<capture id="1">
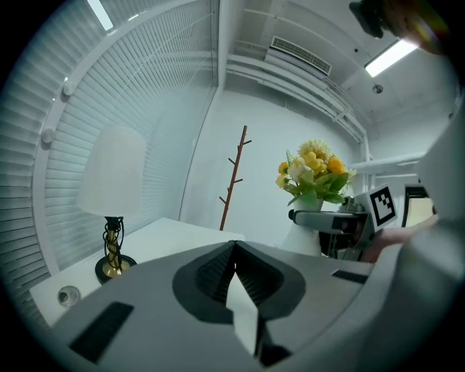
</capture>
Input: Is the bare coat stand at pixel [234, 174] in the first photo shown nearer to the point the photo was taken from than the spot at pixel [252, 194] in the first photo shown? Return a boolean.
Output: true
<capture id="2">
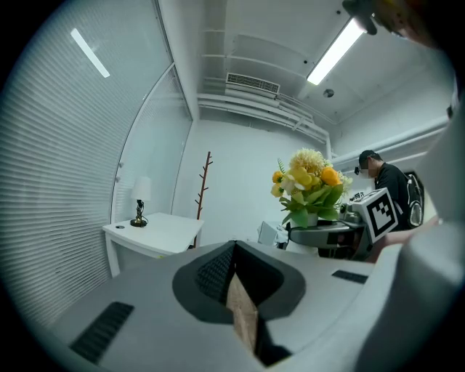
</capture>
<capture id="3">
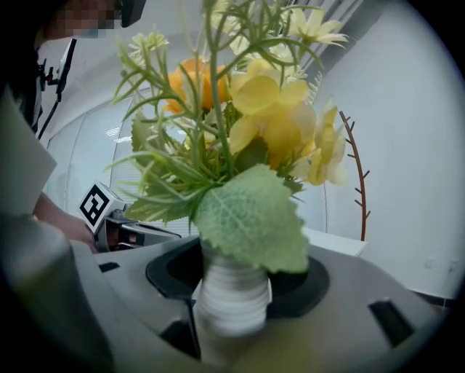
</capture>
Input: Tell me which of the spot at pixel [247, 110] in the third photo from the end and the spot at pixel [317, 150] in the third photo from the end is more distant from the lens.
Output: the spot at pixel [247, 110] in the third photo from the end
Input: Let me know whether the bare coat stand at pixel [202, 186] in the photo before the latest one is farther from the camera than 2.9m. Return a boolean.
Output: false
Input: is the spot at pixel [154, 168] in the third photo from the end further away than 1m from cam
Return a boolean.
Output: false
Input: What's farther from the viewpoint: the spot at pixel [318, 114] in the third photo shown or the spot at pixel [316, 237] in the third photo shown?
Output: the spot at pixel [318, 114] in the third photo shown
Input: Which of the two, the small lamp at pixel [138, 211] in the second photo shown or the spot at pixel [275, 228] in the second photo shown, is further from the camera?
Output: the spot at pixel [275, 228] in the second photo shown
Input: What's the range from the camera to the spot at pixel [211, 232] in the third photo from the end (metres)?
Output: ~0.71m
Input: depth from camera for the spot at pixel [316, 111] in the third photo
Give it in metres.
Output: ~1.24m
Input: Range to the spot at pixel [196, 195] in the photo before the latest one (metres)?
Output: ~2.00m
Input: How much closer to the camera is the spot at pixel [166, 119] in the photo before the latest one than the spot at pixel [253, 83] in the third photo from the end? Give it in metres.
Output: 0.50m
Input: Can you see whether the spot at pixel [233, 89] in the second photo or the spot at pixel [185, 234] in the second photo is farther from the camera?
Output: the spot at pixel [233, 89] in the second photo
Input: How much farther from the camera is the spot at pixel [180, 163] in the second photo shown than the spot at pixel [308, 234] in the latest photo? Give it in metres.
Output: 1.04m
